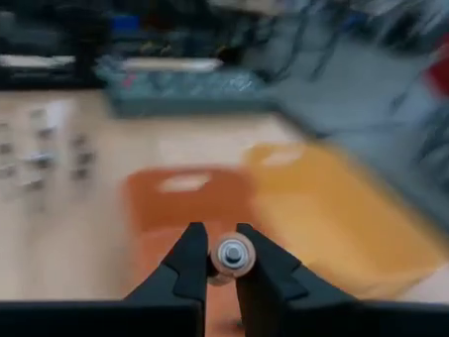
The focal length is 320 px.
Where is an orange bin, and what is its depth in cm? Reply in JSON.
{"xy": [344, 226], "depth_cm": 39.2}
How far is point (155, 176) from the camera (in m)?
0.32
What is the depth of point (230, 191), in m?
0.35
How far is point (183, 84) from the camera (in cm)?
62.1
